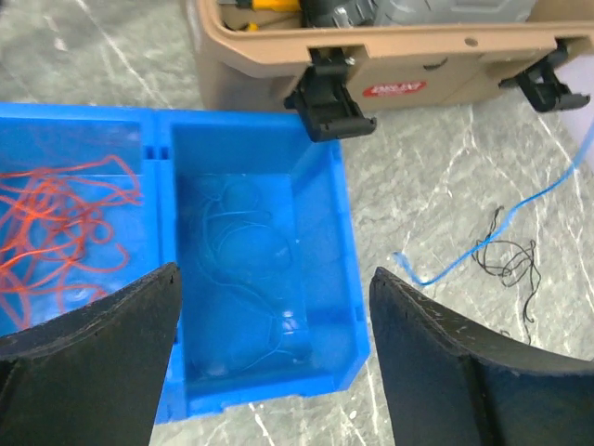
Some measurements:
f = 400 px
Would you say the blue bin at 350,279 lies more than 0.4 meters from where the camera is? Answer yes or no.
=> no
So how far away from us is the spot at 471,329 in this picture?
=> approximately 0.087 meters
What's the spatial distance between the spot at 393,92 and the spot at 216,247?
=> approximately 0.260 meters
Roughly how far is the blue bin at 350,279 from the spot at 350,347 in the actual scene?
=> approximately 0.056 meters
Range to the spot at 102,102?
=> approximately 0.408 meters
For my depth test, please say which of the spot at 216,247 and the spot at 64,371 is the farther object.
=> the spot at 216,247
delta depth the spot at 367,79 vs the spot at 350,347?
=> approximately 0.074 meters
